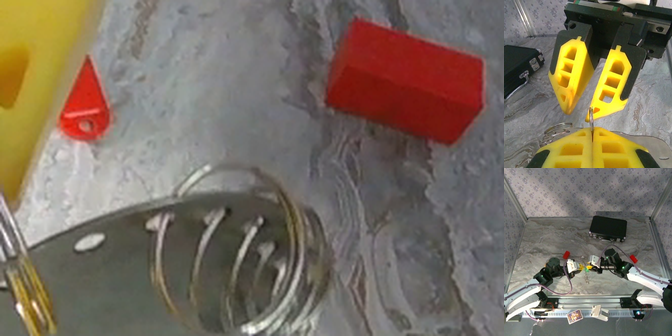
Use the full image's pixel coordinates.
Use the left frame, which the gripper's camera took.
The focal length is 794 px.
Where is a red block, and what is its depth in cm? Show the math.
Position in the image: (406, 81)
Endpoints: (333, 58), (482, 109)
Size in the image = sqrt((482 - 333)^2 + (109 - 58)^2) = 157 px
Physical size: about 6.4 cm
Distance from the camera = focal length * physical size / size in the image = 794 * 6.4 / 157 = 32.4 cm
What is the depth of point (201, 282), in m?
0.111
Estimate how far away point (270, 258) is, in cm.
11.2
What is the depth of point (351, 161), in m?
0.334
